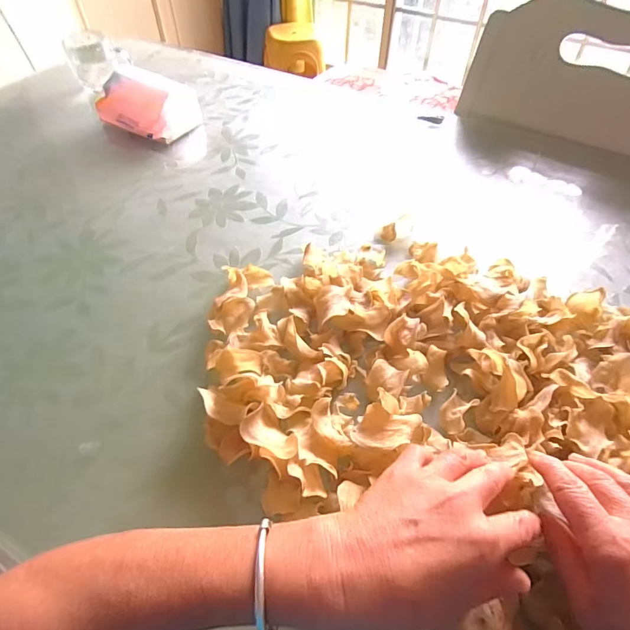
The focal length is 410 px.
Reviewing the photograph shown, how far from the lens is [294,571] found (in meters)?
0.210

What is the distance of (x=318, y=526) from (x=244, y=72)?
0.832 meters

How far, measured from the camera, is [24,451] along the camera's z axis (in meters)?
0.353

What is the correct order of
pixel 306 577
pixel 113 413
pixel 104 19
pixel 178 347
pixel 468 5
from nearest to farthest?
1. pixel 306 577
2. pixel 113 413
3. pixel 178 347
4. pixel 104 19
5. pixel 468 5

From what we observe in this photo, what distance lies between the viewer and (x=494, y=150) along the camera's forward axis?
29.45 inches

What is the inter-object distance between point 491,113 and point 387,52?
5.711 ft

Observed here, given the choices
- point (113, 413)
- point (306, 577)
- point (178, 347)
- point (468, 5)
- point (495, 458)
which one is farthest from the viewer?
point (468, 5)

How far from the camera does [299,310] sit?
0.412 meters

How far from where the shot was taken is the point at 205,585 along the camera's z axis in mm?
215

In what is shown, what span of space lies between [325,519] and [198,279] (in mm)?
304

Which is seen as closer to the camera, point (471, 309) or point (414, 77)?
point (471, 309)

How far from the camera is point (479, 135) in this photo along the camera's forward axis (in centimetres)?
74.3

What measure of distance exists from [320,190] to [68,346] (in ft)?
1.189

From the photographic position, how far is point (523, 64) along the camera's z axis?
0.660 m

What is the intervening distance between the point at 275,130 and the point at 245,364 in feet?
1.486

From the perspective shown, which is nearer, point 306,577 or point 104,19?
point 306,577

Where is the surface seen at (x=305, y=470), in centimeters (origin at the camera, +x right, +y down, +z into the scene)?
(-0.7, 11.8, 31.2)

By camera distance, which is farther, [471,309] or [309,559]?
[471,309]

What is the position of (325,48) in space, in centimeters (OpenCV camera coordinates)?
(6.0, -146.9, 226.1)

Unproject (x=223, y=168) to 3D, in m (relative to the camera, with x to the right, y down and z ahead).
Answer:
(-0.133, -0.213, 0.596)

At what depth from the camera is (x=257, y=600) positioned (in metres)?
0.206

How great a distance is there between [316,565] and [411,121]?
2.219 feet

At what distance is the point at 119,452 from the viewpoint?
34.6 centimetres
